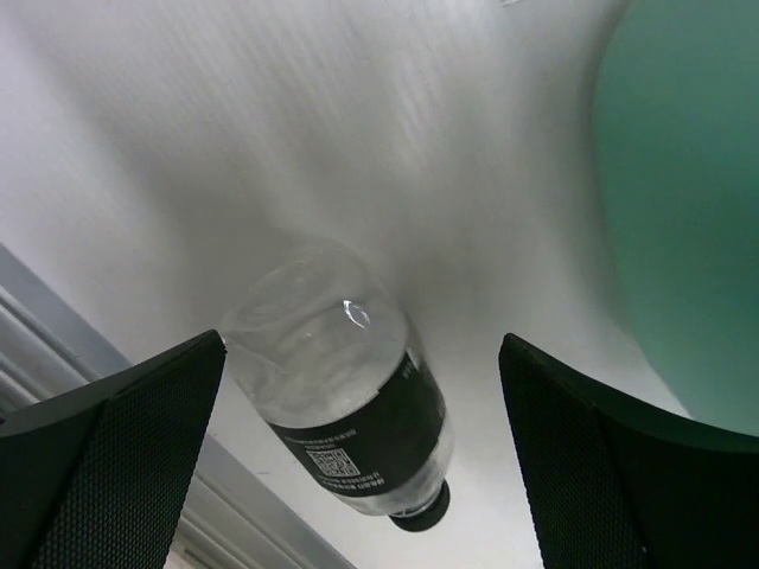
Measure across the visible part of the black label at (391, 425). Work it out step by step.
Real span ~ 5.6 cm
Edges: (307, 469), (442, 399)
Span in the image = sqrt((442 - 307)**2 + (469 - 399)**2) = 152 px
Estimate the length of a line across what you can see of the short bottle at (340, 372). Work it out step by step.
Real span ~ 12.9 cm
Edges: (262, 279), (448, 502)
Span in the image = sqrt((448 - 262)**2 + (502 - 279)**2) = 290 px
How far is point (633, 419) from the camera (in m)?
0.08
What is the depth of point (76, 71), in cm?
14.6
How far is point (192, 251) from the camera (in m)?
0.18
